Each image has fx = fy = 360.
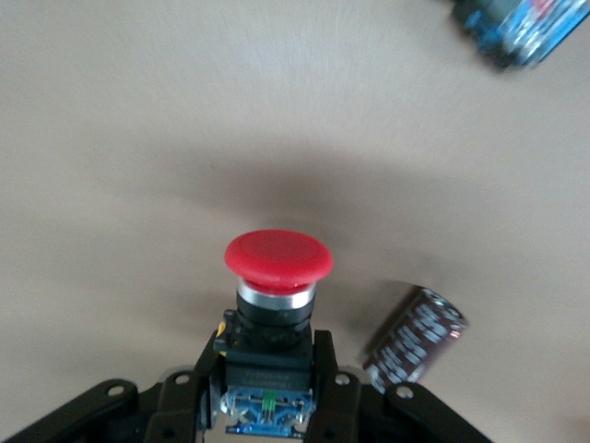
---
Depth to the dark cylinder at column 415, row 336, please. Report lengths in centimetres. The dark cylinder at column 415, row 336 sits 19.4 centimetres from the camera.
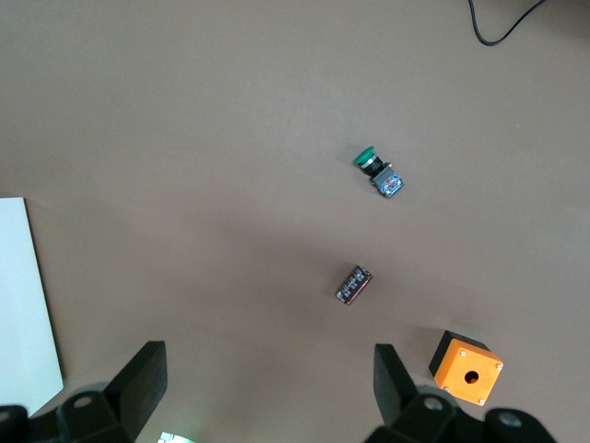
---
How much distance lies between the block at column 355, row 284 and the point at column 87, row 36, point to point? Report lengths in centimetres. The straight-line distance between the block at column 355, row 284 and the point at column 87, row 36 is 58.2 centimetres.
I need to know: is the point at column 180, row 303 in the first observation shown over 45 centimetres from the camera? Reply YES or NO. NO
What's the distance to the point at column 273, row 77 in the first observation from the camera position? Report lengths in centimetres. The distance between the lens and the point at column 273, row 77 in the first observation is 17.9 centimetres.
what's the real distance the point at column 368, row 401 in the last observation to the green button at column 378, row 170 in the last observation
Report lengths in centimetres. A string stretched from the point at column 368, row 401 in the last observation to the green button at column 378, row 170 in the last observation would measure 40.1 centimetres.
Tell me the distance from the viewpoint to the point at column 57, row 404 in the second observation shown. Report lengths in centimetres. The point at column 57, row 404 in the second observation shown sits 65.9 centimetres from the camera.
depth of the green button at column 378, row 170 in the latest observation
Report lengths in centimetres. From the lens, the green button at column 378, row 170 in the latest observation is about 54.1 centimetres away.
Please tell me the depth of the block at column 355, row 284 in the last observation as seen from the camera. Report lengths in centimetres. The block at column 355, row 284 in the last observation lies at roughly 56.7 centimetres from the camera.
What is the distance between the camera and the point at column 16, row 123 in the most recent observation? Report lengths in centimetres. The camera depth at the point at column 16, row 123 in the most recent observation is 58.9 centimetres.
